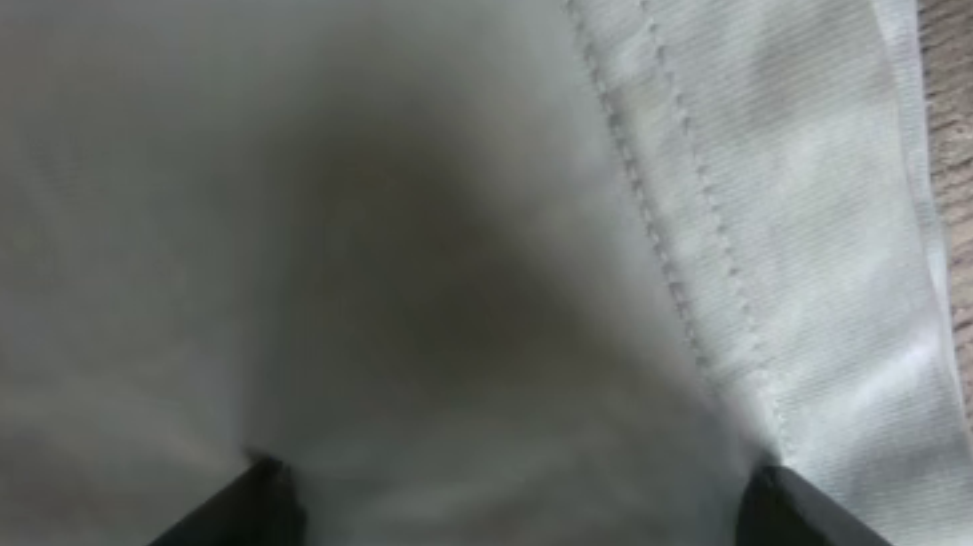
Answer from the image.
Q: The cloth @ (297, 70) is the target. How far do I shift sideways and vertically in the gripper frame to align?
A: 21 mm left / 48 mm up.
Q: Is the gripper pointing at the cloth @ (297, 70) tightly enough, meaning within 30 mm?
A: No.
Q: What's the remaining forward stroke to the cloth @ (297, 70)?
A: 7 mm.
